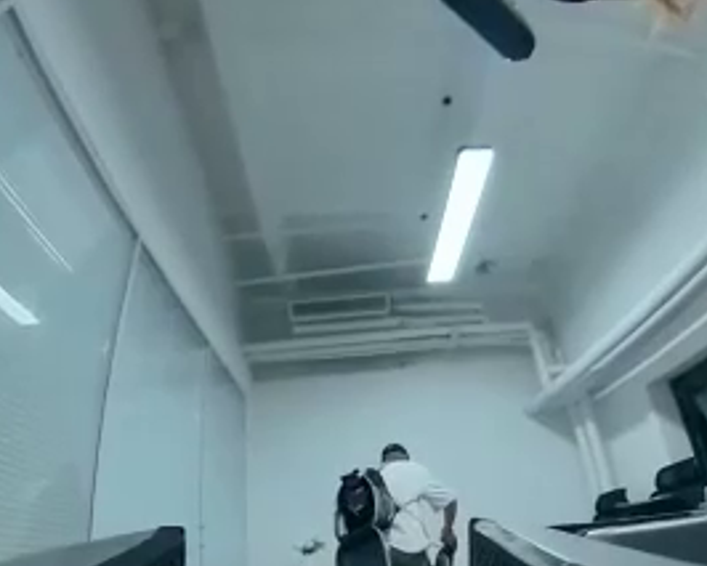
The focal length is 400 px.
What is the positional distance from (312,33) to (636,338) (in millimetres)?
2749

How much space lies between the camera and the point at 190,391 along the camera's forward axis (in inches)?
83.87

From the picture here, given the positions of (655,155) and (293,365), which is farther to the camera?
(293,365)

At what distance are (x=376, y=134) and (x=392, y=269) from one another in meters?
1.344

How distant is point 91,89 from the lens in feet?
4.310

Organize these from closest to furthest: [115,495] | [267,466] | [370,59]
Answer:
[115,495] → [370,59] → [267,466]

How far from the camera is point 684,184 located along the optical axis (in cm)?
231.6

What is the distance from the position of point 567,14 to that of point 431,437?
3.365 meters

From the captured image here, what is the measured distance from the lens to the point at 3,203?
870mm

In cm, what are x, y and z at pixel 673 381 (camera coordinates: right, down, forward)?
(263.9, 73.4, 278.3)

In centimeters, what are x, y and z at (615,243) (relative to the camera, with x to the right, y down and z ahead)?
(216.3, -36.7, 306.5)

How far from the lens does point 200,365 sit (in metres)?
2.380

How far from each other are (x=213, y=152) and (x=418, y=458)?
299.5cm

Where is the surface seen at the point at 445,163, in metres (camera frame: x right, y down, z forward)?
(0.675, -0.885, 2.923)

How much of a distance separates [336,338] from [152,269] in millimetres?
1952

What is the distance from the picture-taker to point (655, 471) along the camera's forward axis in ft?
8.236

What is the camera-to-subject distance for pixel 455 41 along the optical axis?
2.234 metres

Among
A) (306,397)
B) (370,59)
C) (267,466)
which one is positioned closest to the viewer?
(370,59)

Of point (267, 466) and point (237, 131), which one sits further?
point (267, 466)

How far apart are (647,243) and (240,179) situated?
3060mm

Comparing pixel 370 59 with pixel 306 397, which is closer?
pixel 370 59

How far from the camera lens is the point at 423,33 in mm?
2177

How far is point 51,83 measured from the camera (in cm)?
107.0
